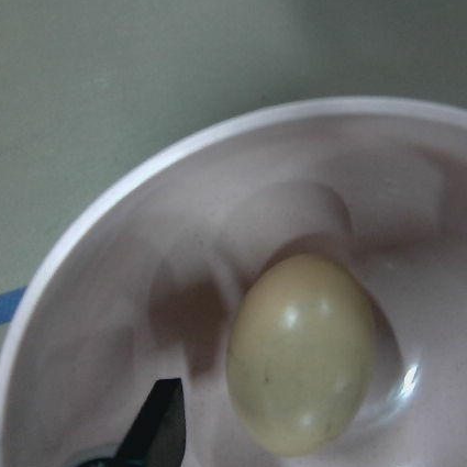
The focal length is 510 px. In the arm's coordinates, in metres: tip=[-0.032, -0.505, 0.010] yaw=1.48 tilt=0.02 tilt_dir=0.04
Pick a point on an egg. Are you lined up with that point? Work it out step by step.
Egg: at (300, 352)
Going straight down, the gripper lands at: (333, 390)
Error right in the image ≈ -0.010 m
Error up in the image ≈ 0.021 m
Image right, in the arm's axes = (cos(yaw), sin(yaw)) = (cos(1.48), sin(1.48)) = (0.091, 0.996)
Image up, in the arm's axes = (-sin(yaw), cos(yaw)) = (-0.996, 0.091)
Move = error right × image right + error up × image up = -0.010 × (0.091, 0.996) + 0.021 × (-0.996, 0.091) = (-0.022, -0.008) m
Target = tip + move = (-0.032, -0.505) + (-0.022, -0.008) = (-0.054, -0.513) m
Length of the move = √((-0.022)² + (-0.008)²) = 0.023 m
Lined up (within 0.02 m)? 0.023 ≥ 0.02, so no
